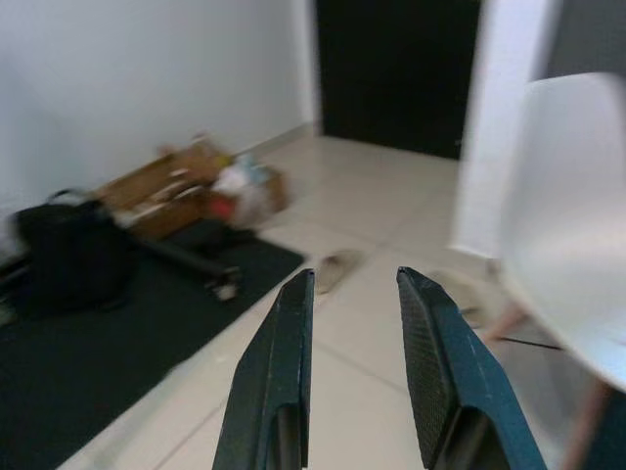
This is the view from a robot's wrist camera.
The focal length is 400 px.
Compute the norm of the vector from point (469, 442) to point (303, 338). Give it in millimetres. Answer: 34 mm
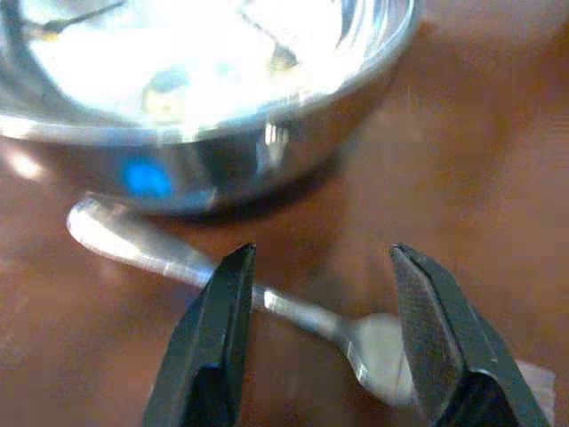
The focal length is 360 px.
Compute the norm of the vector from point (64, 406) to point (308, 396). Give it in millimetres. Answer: 67 mm
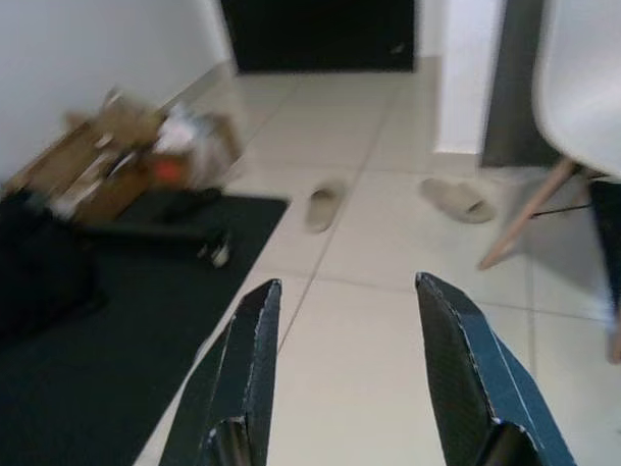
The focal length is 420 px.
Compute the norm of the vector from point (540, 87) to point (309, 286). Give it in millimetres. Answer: 631 mm
